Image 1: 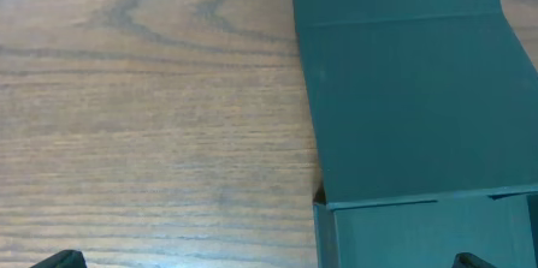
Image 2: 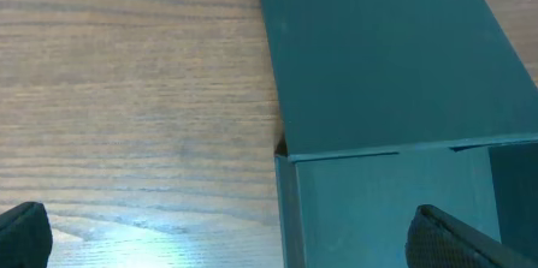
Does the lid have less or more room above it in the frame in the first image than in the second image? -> more
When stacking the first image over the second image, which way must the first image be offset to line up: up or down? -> up
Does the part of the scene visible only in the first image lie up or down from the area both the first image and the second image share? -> up
